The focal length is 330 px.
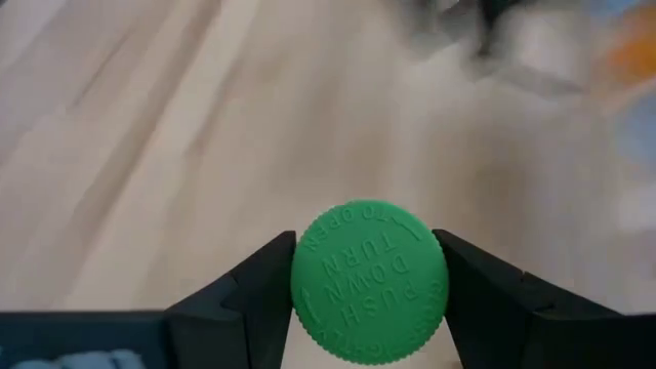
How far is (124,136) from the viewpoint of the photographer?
0.956ft

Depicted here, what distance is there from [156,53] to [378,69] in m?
0.243

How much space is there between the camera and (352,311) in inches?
3.28

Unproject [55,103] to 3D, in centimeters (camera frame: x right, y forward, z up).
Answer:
(-24.0, 28.7, 7.3)

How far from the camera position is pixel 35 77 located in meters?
0.291

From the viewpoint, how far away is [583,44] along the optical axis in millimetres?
532

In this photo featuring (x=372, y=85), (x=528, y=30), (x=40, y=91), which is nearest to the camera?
(x=40, y=91)

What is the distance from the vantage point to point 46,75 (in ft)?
0.966

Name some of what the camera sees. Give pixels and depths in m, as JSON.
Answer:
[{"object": "small green-capped plastic pill bottle", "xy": [370, 281], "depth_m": 0.084}]

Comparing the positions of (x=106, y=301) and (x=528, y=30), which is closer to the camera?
(x=106, y=301)

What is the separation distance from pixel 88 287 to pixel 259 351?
24.3 centimetres

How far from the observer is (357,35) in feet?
1.349

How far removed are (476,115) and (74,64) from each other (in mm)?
434

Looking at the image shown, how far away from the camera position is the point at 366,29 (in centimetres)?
41.9

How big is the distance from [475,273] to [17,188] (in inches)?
12.98

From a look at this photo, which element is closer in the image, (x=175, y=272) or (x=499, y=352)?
(x=499, y=352)

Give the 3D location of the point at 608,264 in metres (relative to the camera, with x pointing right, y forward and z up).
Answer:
(0.319, 0.377, -0.090)

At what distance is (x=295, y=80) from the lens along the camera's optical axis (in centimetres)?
36.1
